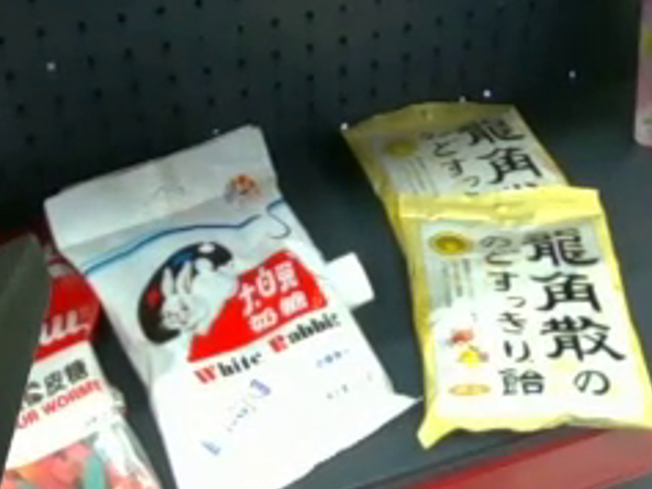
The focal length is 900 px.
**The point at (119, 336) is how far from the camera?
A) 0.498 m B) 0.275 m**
A

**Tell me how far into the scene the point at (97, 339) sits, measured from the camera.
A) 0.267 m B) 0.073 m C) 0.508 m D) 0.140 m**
C

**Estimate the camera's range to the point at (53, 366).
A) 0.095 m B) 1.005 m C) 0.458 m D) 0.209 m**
C

